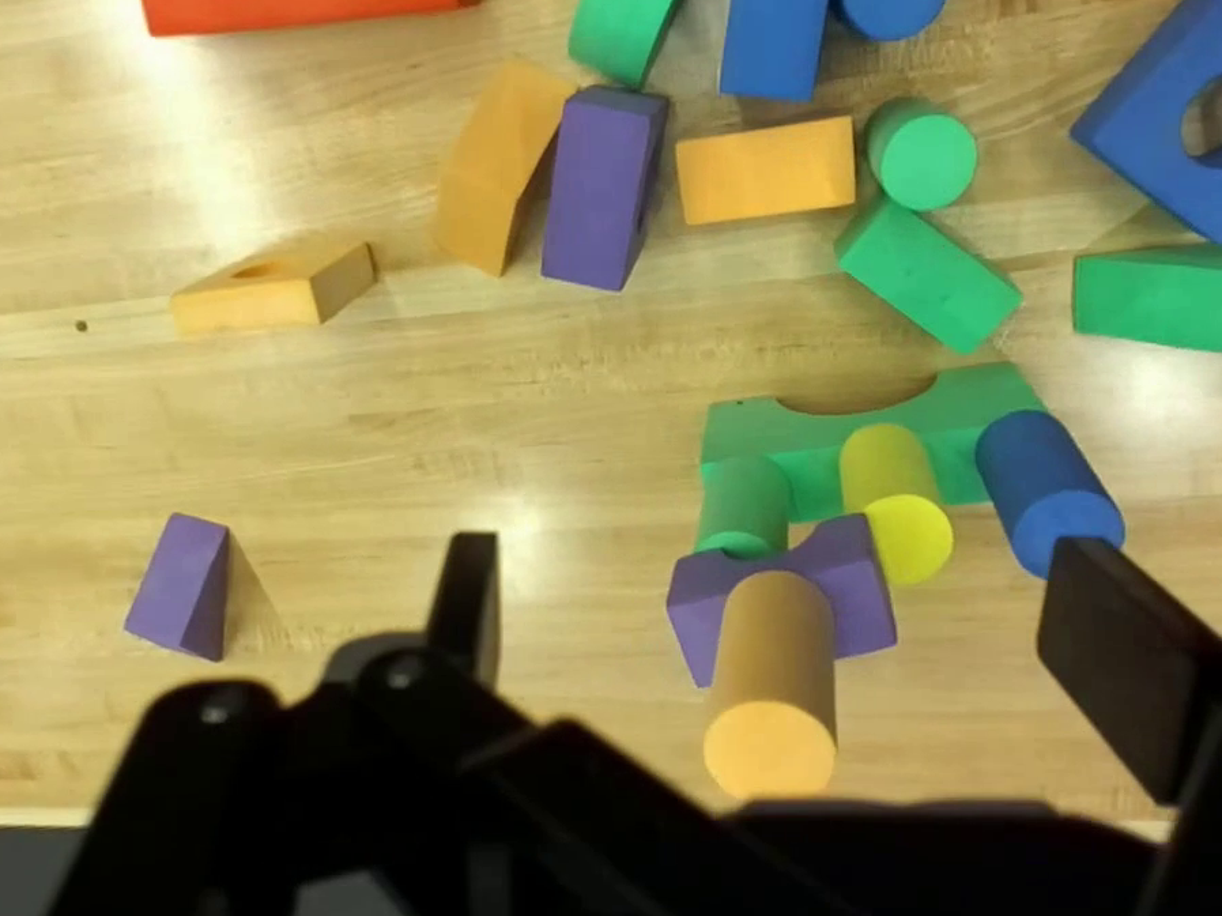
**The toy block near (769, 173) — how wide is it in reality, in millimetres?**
Width-wise, the toy block near (769, 173) comes in at 37 millimetres.

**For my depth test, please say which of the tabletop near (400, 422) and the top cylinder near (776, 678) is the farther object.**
Measured from the camera, the farther of the tabletop near (400, 422) and the top cylinder near (776, 678) is the tabletop.

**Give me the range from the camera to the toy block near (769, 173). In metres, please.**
Seen from the camera, the toy block near (769, 173) lies at a depth of 0.432 metres.

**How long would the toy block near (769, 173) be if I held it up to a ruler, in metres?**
Taking its longest dimension, the toy block near (769, 173) measures about 0.076 metres.

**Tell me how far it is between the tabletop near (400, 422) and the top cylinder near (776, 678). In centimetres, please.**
The Euclidean distance from the tabletop near (400, 422) to the top cylinder near (776, 678) measures 32.5 centimetres.

